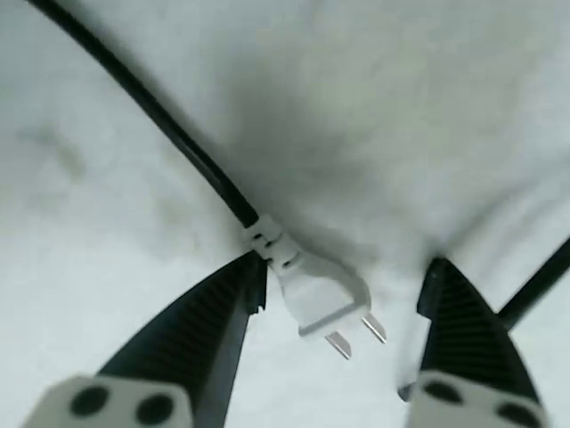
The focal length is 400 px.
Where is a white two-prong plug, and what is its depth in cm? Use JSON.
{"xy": [325, 296], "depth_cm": 11.9}
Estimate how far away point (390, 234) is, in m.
0.120
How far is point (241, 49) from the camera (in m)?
0.095
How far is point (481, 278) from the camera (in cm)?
12.8
